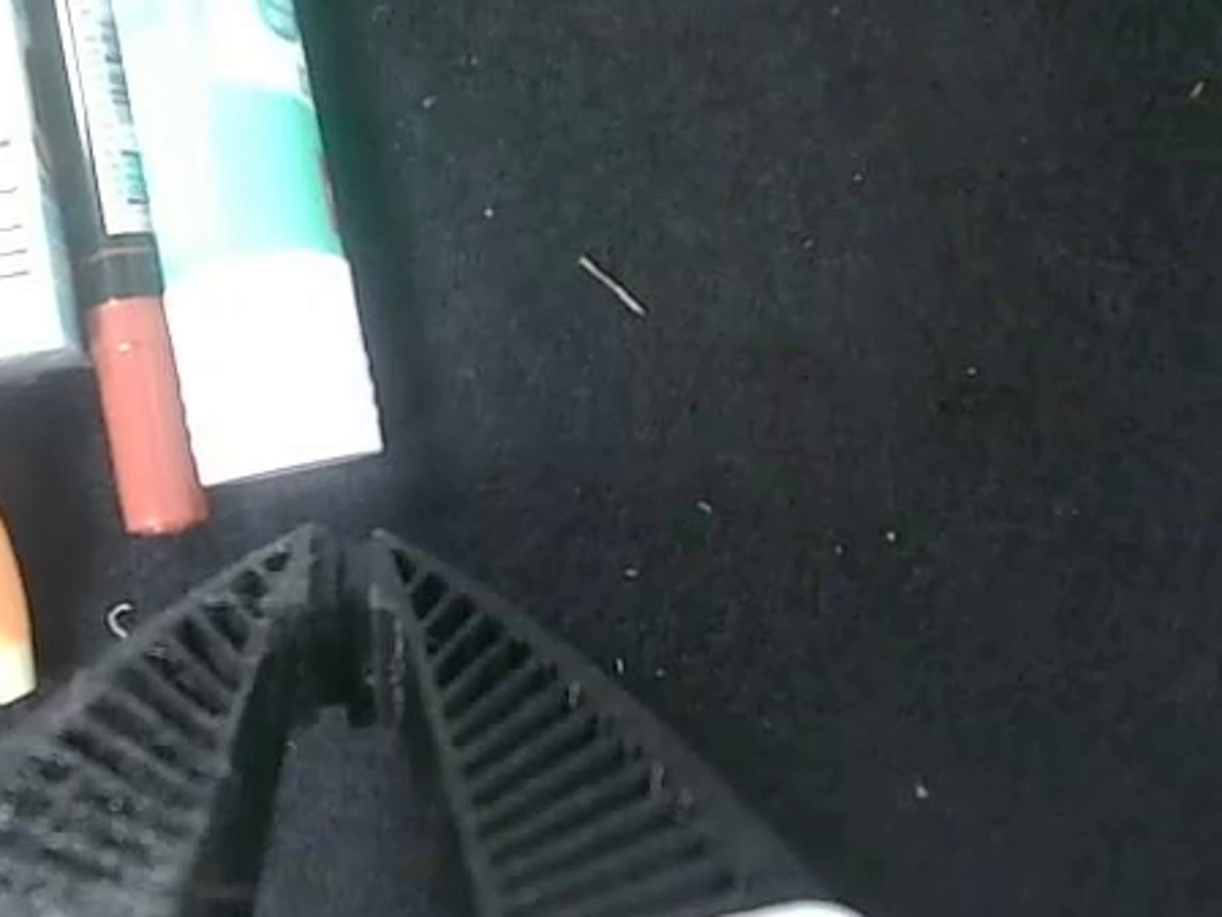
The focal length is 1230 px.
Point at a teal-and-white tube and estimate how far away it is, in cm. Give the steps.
Location: (259, 276)
Opposite edges: (138, 126), (309, 92)
Span in the image = sqrt((309 - 138)^2 + (126 - 92)^2) = 174 px
Actual span: about 1.8 cm
Distance from the camera = focal length * actual span / span in the image = 1230 * 1.8 / 174 = 12.7 cm
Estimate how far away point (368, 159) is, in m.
0.14
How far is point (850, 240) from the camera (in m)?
0.14
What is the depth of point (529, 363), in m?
0.14
